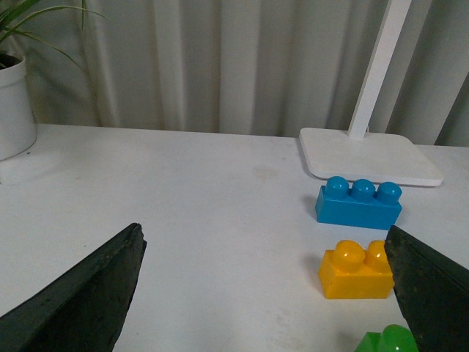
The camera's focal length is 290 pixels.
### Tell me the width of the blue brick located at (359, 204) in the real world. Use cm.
6.3 cm

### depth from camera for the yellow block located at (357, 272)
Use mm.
273 mm

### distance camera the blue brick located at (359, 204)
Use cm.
36.5 cm

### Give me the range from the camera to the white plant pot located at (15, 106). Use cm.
47.3 cm

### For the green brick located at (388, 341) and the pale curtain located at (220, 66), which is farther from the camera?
the pale curtain

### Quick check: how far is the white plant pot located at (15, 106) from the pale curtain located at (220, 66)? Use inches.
14.7 in

